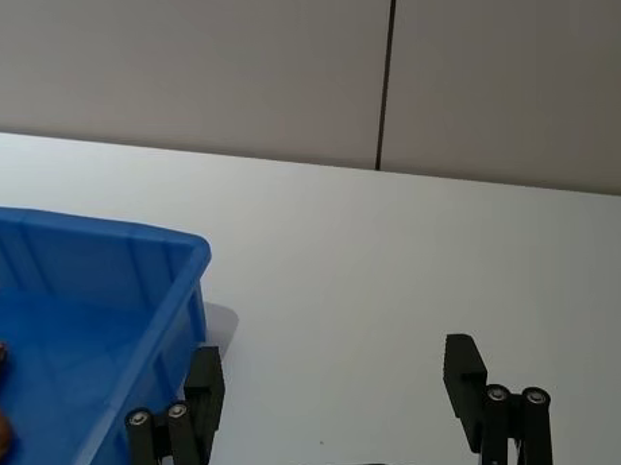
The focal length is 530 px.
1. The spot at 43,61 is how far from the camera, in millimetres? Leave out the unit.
508
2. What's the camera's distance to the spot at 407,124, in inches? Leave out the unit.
19.1
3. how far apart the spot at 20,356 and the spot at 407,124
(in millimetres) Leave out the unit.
357
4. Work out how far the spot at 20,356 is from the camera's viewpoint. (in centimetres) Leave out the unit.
33.8
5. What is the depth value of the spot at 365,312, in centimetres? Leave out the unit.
37.5
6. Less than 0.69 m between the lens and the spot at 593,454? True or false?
true
